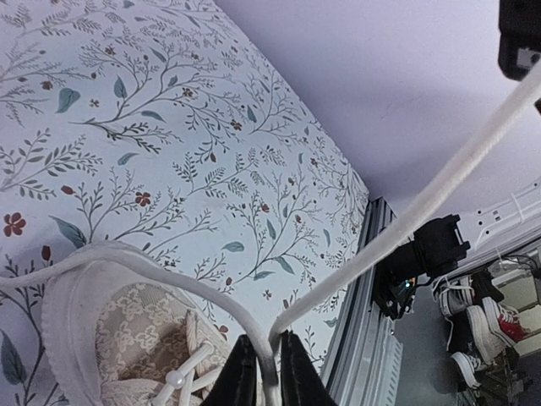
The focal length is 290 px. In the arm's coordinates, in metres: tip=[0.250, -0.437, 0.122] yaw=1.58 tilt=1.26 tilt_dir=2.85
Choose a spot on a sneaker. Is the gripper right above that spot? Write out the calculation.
Sneaker: at (128, 342)
Going straight down, the gripper lands at: (185, 356)
Offset right in the image ≈ -0.026 m
Offset up in the image ≈ 0.003 m
Image right, in the arm's axes = (cos(yaw), sin(yaw)) = (cos(1.58), sin(1.58)) = (-0.009, 1.000)
Image up, in the arm's axes = (-sin(yaw), cos(yaw)) = (-1.000, -0.009)
Move = offset right × image right + offset up × image up = -0.026 × (-0.009, 1.000) + 0.003 × (-1.000, -0.009) = (-0.003, -0.026) m
Target = tip + move = (0.250, -0.437) + (-0.003, -0.026) = (0.247, -0.463) m
Length of the move = √((-0.003)² + (-0.026)²) = 0.026 m
Lined up (within 0.02 m)? 0.026 ≥ 0.02, so no
